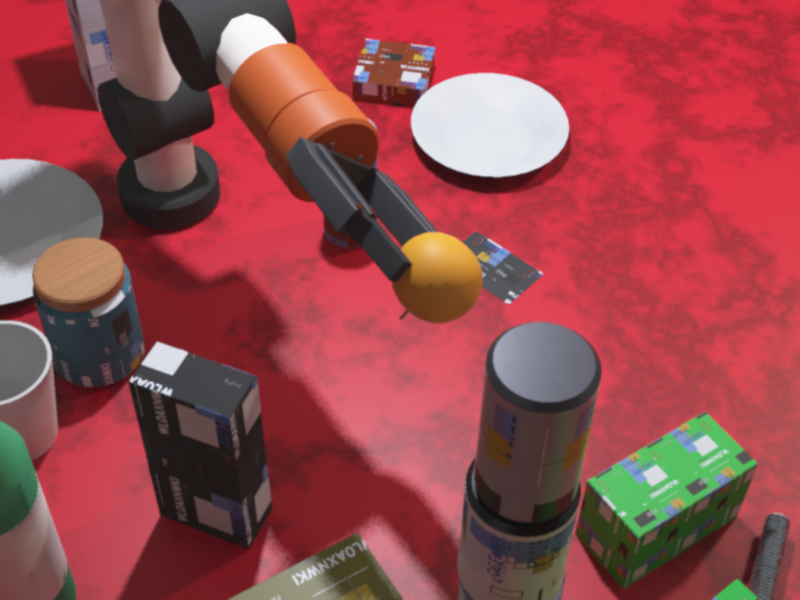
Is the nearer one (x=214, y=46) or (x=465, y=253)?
(x=465, y=253)

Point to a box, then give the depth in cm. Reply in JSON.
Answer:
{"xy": [393, 73], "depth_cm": 138.3}

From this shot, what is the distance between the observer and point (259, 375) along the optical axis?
1.139 m

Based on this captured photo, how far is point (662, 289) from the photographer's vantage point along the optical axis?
1.215 metres

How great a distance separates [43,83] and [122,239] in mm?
271

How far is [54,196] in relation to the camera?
1275 mm

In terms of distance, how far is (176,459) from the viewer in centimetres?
96.0

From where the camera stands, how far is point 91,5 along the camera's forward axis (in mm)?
1281

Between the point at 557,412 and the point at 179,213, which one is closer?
the point at 557,412

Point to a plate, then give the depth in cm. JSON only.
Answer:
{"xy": [489, 124], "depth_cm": 136.7}

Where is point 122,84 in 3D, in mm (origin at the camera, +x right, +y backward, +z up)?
(-255, -1161, 198)

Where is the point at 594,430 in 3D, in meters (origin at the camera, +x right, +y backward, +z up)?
(0.170, -1.103, -0.114)

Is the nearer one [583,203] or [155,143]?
[155,143]

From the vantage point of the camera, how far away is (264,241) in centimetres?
125.0

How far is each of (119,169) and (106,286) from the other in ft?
0.823

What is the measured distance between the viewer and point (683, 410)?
1.119 metres

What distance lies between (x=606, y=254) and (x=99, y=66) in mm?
567

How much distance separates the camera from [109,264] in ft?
3.506

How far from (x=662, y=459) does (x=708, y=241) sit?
0.342 m
